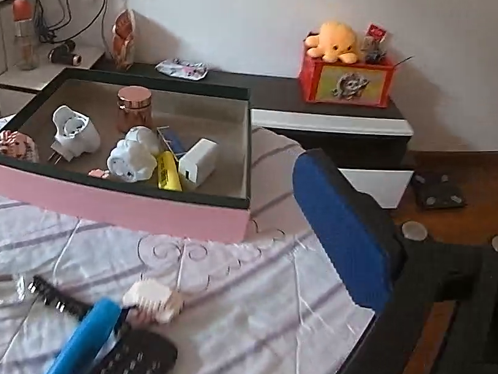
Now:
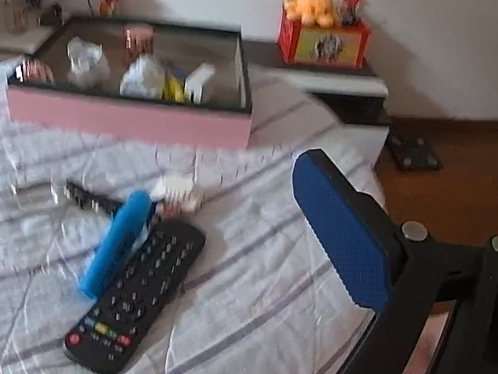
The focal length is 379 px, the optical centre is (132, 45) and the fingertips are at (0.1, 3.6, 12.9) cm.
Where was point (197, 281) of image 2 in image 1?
out of view
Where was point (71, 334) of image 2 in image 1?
out of view
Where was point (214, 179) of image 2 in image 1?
[200, 280]
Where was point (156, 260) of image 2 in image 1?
out of view
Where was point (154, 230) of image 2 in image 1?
[121, 341]
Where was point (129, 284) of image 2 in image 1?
out of view
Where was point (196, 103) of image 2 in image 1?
[189, 187]
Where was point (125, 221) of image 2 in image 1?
[88, 333]
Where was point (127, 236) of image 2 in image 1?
[87, 350]
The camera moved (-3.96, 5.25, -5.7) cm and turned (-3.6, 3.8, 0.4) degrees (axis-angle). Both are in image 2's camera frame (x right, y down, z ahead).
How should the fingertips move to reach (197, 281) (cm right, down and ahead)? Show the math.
Match in image 1: out of view, so can't triangulate
Depth by eye: about 24.3 cm
Right of the camera: about 4.9 cm
Down from the camera: about 17.9 cm
Offset = (right, down, depth) - fingertips = (4.9, 17.9, 24.3) - (0.1, 3.6, 12.9) = (4.8, 14.3, 11.4) cm
If I closed now, would that point be between the fingertips? no
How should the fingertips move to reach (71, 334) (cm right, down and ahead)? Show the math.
Match in image 1: out of view, so can't triangulate
Depth by eye: about 19.3 cm
Right of the camera: about -4.0 cm
Down from the camera: about 19.0 cm
Offset = (right, down, depth) - fingertips = (-4.0, 19.0, 19.3) - (0.1, 3.6, 12.9) = (-4.1, 15.4, 6.4) cm
If I closed now, would that point be between the fingertips? no
